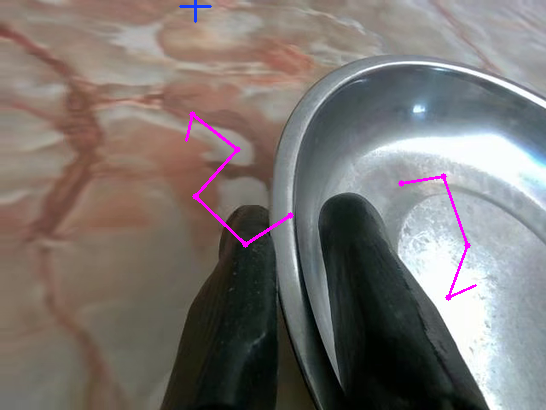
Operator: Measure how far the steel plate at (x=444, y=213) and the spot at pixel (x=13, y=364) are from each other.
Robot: 16.0 centimeters
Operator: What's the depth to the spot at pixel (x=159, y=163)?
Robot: 14.7 centimeters
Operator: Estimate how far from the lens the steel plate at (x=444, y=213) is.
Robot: 15.2 centimeters
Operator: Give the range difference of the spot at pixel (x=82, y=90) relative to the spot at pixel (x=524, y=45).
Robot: -20.7 centimeters
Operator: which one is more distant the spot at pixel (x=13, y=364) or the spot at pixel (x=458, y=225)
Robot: the spot at pixel (x=458, y=225)
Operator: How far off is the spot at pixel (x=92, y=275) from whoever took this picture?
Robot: 11.1 centimeters
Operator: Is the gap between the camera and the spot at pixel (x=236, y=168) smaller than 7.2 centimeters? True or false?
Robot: false
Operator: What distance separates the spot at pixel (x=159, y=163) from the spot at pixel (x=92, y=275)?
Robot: 5.5 centimeters
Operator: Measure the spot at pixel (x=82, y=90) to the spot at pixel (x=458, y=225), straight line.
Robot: 18.6 centimeters
